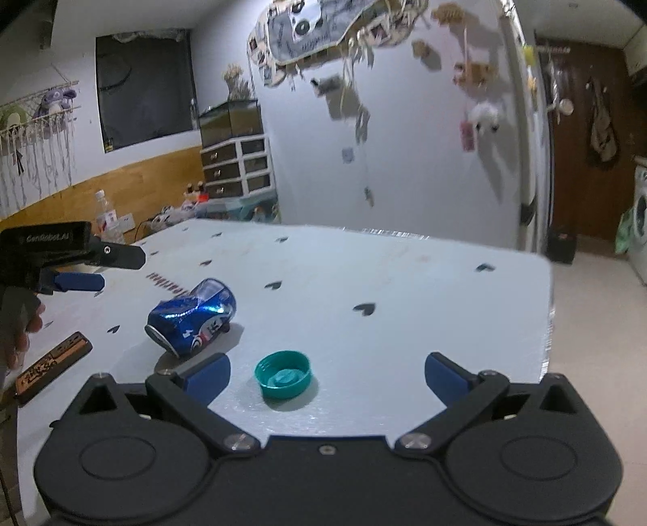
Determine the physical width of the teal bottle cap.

5.0 centimetres.

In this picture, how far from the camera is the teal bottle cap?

26.4 centimetres.

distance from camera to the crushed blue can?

29.9 centimetres.

